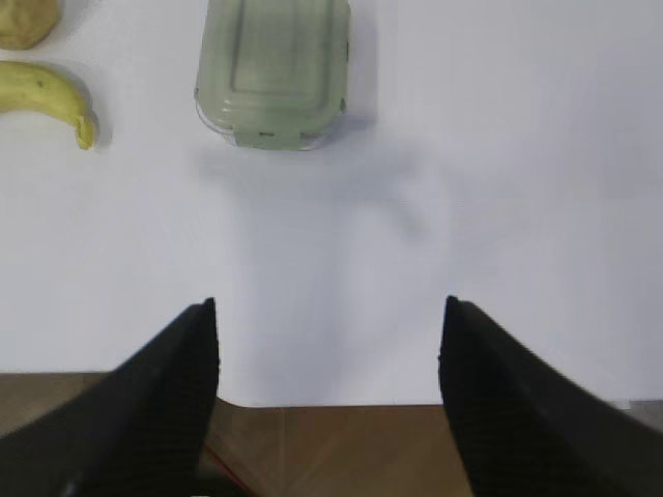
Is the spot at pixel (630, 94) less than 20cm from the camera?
Nope

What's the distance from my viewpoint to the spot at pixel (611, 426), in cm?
About 7.1cm

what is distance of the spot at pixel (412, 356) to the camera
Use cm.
About 35.3cm

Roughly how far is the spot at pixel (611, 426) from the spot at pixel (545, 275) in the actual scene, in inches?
About 12.8in

